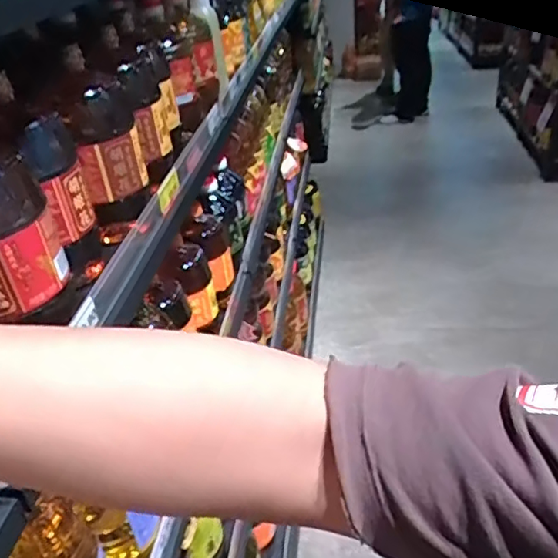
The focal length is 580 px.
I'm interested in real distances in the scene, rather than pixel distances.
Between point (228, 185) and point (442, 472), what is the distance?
1.200 meters

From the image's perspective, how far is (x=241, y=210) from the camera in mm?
1427

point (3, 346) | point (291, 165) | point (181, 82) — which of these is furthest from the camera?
point (291, 165)

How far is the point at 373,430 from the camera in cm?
27.2

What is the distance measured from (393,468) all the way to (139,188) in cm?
59.6

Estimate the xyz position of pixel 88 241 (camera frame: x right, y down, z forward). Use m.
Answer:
(-0.238, -0.047, 0.728)

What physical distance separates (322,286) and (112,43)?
6.963 ft

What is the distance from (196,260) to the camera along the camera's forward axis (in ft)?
3.654

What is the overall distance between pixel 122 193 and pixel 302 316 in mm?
1588

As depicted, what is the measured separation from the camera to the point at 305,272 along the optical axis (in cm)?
248.5

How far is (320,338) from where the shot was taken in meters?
2.561

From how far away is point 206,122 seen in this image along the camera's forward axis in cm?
112.0

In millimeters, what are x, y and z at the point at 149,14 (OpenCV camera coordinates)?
(-230, -468, 1033)

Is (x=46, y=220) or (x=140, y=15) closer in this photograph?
(x=46, y=220)

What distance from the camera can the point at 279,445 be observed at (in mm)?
275

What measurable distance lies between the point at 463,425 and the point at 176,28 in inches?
45.05

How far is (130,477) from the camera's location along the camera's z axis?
262mm

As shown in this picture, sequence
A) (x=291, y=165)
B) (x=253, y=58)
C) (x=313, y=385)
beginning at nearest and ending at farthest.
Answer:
(x=313, y=385) → (x=253, y=58) → (x=291, y=165)

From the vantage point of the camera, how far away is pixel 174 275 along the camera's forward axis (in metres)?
1.032

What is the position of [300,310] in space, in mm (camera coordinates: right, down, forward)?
(82, 124, 2256)

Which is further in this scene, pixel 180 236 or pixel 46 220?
pixel 180 236

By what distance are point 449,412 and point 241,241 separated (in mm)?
1110
